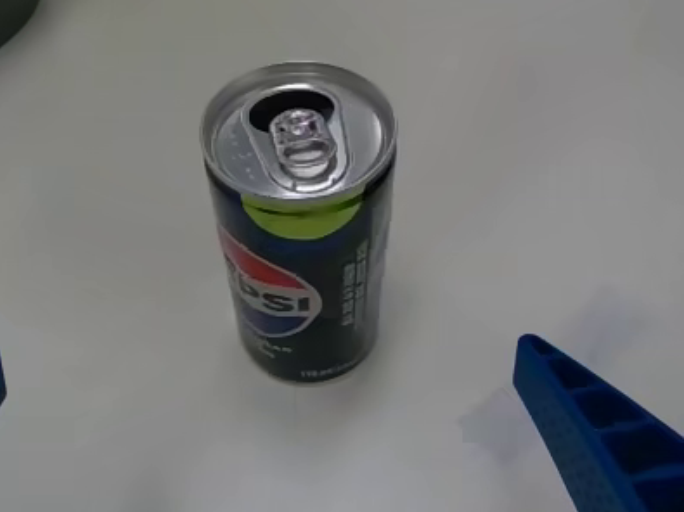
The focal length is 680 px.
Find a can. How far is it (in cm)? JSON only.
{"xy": [302, 184], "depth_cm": 17.2}
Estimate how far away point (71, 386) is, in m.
0.252
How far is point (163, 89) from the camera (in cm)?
35.9
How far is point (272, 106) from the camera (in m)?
0.194
